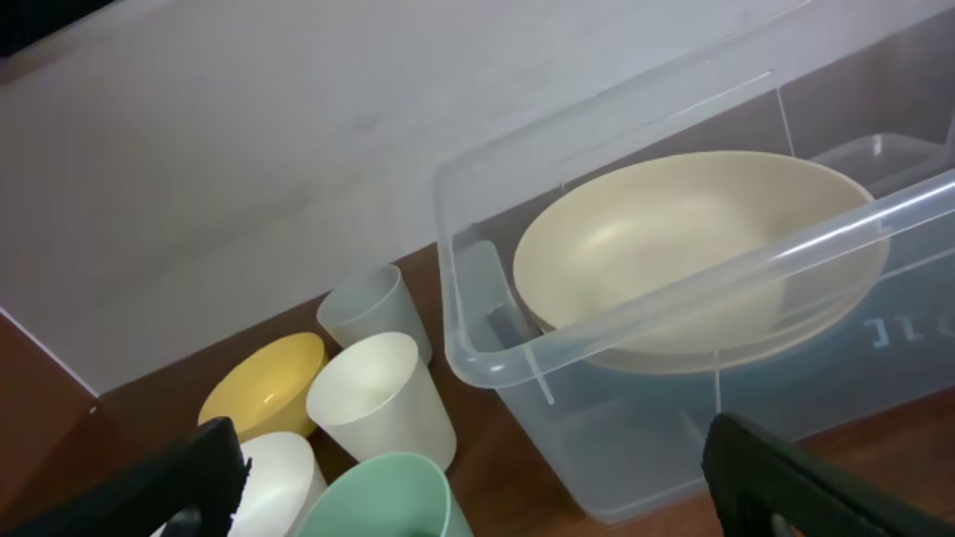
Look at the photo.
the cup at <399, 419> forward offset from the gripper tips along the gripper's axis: 0.135 meters
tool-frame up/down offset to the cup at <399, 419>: down by 0.122 meters
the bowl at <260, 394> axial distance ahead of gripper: 0.284 meters
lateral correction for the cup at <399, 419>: left
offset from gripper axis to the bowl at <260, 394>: left by 0.206 meters / down by 0.232 meters
